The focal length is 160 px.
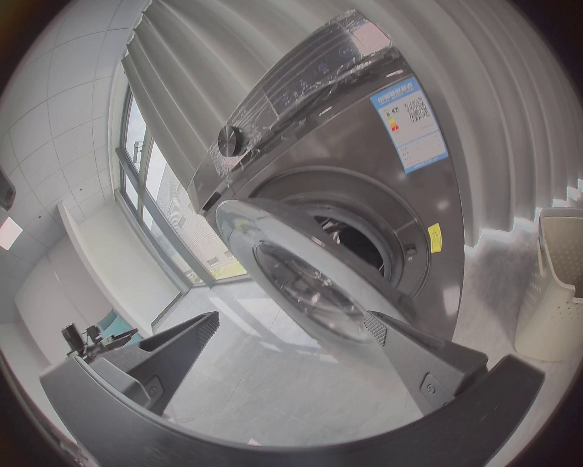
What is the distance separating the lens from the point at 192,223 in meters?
1.778

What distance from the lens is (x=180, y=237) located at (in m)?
2.168

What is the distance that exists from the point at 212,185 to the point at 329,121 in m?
0.292

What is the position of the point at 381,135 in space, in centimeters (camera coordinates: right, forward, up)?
(11.6, 16.7, 12.7)

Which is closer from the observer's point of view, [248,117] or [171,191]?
[248,117]

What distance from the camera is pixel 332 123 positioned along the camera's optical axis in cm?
18.4

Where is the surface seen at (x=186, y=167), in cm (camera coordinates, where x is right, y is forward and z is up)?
(-74.1, 94.4, 46.7)

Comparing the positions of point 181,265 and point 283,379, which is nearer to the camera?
point 283,379

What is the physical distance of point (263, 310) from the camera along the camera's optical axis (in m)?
1.125

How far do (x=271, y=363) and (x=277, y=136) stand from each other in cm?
94.9

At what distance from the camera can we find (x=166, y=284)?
285.5 cm

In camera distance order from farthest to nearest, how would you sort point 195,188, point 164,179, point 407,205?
1. point 164,179
2. point 195,188
3. point 407,205

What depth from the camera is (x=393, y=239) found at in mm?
250

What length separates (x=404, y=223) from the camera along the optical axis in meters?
0.221

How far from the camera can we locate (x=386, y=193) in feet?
0.686

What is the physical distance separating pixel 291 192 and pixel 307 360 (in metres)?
0.734

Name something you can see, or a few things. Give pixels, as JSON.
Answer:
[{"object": "door", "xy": [291, 268]}]

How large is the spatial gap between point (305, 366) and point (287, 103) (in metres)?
0.877
